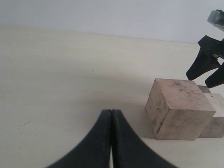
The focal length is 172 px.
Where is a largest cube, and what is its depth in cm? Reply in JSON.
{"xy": [178, 107], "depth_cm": 26.7}
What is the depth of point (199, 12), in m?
0.62
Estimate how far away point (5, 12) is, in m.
0.61
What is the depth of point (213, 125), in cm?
30.3
